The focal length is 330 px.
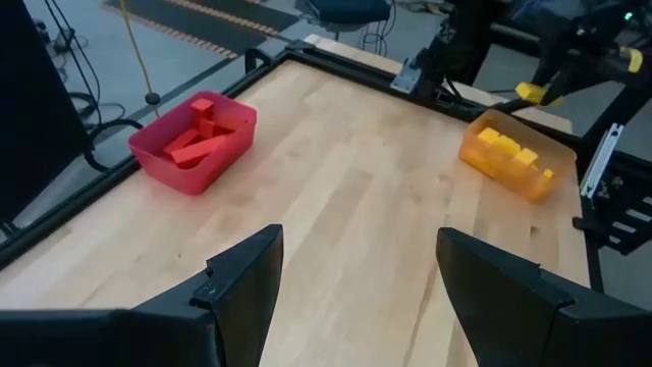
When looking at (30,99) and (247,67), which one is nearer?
(247,67)

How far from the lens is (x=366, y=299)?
0.44 meters

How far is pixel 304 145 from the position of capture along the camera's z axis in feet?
2.10

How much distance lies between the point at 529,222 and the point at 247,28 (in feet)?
10.49

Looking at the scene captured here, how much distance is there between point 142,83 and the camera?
7.461 feet

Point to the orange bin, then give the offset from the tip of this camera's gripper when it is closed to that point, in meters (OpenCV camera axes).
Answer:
(506,158), offset (0.318, -0.072, 0.496)

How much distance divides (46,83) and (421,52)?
60.82 inches

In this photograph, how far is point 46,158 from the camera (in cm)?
145.6

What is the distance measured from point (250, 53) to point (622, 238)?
982 millimetres

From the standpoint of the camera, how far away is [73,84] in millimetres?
2152

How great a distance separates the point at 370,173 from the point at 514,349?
21.46 inches

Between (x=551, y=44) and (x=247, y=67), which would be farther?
(x=247, y=67)

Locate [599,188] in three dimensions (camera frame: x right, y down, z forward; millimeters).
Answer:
(560, 2, 676)

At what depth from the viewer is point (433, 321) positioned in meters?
0.43

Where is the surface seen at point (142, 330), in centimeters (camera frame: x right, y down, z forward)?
(-2.3, 1.8, 4.0)

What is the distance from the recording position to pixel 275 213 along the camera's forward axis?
20.42 inches

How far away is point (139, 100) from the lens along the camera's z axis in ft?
7.02

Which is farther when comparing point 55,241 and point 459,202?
point 459,202
